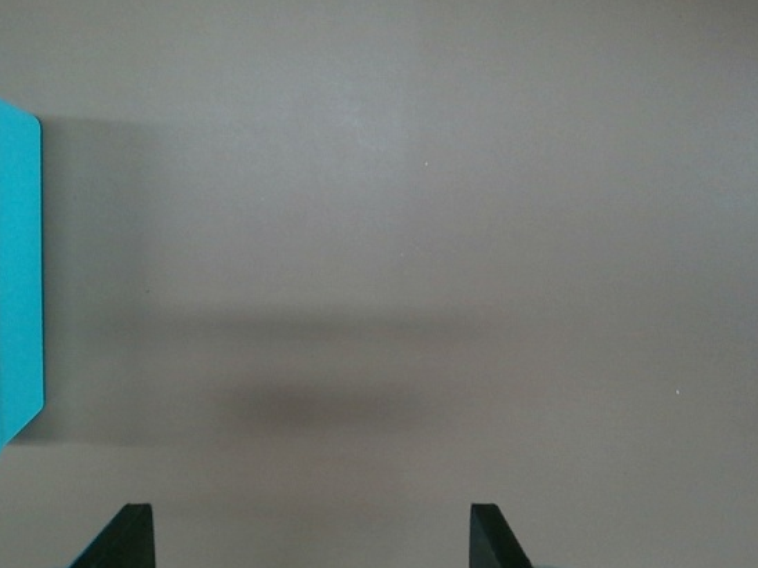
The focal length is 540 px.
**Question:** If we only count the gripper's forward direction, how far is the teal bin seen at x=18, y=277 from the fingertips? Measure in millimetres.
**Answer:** Approx. 323 mm.

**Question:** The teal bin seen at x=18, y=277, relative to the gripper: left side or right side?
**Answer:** Left, that's it.

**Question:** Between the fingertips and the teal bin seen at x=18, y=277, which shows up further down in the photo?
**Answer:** The fingertips are further down in the photo.

